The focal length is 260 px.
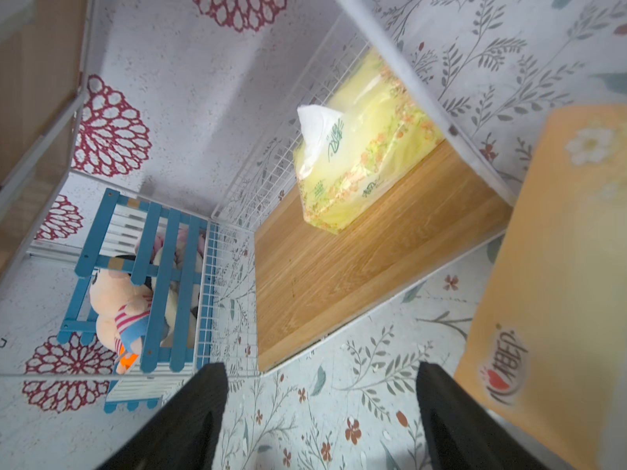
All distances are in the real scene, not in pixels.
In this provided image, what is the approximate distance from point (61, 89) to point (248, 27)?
0.924 ft

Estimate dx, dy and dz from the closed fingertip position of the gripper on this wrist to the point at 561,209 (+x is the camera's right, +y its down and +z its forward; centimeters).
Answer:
(9.2, -5.8, 0.2)

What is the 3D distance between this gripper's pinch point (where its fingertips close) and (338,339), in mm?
158

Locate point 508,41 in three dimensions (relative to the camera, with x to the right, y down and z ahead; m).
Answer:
(0.145, -0.134, 0.189)

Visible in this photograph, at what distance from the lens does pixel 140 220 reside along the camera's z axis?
56.1cm

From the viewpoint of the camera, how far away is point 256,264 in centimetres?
39.4

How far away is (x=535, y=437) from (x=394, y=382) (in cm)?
10.7

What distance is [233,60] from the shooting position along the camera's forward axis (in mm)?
433

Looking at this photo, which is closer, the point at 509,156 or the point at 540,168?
the point at 540,168

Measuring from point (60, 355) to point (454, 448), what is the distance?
2.745 ft

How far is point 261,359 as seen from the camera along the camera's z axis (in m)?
0.321

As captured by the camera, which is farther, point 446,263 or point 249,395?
point 249,395

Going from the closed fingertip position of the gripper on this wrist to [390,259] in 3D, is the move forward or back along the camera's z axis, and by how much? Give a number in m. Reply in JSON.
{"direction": "forward", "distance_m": 0.115}

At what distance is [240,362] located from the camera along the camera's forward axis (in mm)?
379

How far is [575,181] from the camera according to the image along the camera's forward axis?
0.097 m

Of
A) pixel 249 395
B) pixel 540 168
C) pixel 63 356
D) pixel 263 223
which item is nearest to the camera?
pixel 540 168

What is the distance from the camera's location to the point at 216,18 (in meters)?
0.390

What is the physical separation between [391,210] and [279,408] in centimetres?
22.8

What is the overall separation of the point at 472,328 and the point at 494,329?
1.0 cm

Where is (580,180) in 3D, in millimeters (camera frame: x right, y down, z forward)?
(101, -19, 96)

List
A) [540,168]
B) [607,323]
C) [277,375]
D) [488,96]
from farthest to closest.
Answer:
[277,375] → [488,96] → [540,168] → [607,323]

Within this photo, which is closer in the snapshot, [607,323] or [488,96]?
[607,323]

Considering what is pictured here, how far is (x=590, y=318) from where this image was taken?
8.5 cm

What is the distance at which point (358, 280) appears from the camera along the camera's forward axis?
23.1cm

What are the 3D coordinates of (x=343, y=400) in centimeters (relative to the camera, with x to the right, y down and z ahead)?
(2.6, 13.2, 22.5)

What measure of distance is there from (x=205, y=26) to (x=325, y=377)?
18.74 inches

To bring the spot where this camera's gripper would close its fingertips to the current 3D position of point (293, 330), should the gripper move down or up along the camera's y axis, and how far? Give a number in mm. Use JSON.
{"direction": "down", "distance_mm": 46}
